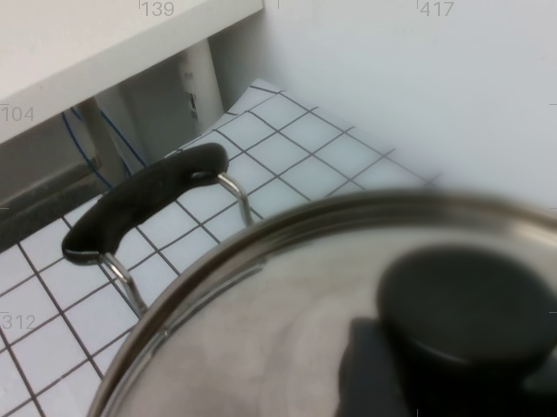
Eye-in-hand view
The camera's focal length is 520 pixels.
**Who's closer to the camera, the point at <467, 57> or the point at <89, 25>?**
The point at <467, 57>.

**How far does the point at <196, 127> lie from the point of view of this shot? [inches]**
About 25.9 inches.

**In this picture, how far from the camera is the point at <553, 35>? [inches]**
About 13.3 inches.

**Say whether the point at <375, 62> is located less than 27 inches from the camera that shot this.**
Yes.

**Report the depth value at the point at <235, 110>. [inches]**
About 21.2 inches.

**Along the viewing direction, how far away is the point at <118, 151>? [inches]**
About 44.9 inches.

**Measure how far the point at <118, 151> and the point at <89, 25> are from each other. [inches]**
About 26.4 inches.

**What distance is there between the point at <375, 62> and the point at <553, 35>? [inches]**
About 6.2 inches.

